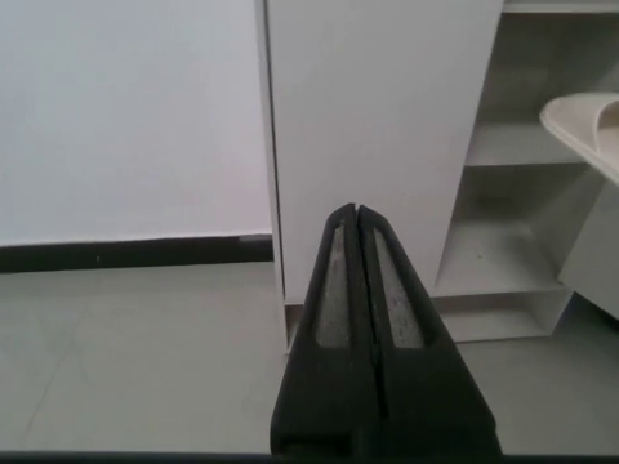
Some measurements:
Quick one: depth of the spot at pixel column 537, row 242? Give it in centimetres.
80

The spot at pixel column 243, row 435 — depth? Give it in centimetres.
68

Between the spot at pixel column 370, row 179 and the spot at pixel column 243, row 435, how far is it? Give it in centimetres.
46

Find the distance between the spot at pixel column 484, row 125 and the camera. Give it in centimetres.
70

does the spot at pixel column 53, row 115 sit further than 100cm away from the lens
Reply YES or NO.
NO.

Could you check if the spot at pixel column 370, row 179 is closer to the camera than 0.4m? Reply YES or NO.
NO.

